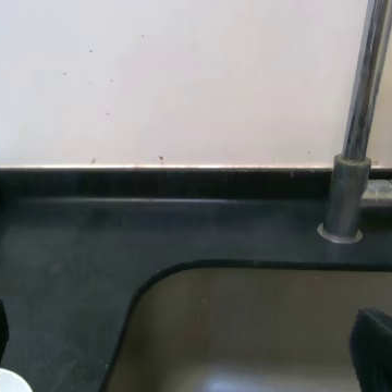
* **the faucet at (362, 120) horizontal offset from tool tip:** right: 17.2 centimeters
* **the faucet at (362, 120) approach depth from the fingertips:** 27.5 centimeters
